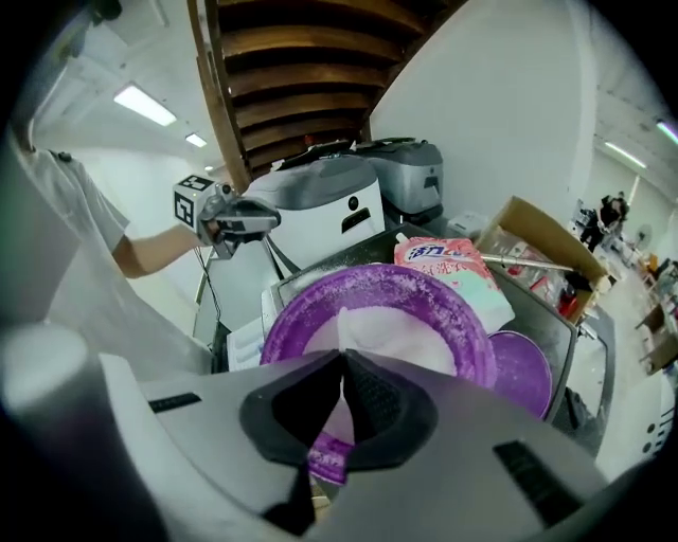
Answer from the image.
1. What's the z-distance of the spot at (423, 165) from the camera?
Approximately 77.5 cm.
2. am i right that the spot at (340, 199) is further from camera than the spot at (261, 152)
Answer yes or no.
No.
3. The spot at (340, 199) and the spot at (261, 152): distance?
Approximately 136.5 cm.
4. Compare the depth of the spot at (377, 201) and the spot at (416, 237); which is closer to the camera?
The spot at (416, 237).
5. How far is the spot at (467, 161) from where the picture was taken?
Approximately 79.5 cm.
